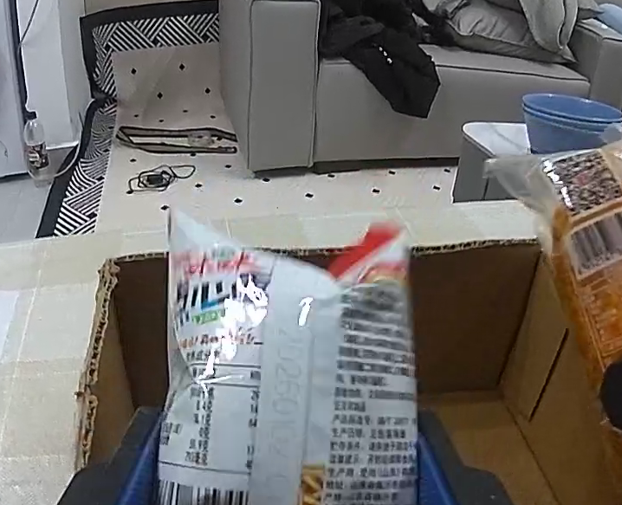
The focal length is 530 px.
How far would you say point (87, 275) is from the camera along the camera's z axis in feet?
1.644

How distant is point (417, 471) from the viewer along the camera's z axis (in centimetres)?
9.9

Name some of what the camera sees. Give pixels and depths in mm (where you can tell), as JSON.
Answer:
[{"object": "cardboard box", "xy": [476, 433]}, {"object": "white chip bag", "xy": [294, 381], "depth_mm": 104}]

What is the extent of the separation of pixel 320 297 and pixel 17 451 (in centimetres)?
31.9

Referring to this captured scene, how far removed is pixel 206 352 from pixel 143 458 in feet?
0.082

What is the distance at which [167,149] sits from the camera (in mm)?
2104

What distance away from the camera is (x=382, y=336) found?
0.110 meters

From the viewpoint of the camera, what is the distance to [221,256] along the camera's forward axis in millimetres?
114

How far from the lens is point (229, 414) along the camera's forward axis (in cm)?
10.0

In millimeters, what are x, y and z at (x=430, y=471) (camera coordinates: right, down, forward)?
(22, 40, 93)

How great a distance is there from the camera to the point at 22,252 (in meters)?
0.529

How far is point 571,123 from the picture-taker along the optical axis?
1.046 m

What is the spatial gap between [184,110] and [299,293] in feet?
7.935

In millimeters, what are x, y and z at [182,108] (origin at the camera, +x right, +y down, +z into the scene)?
(-585, -667, 2373)
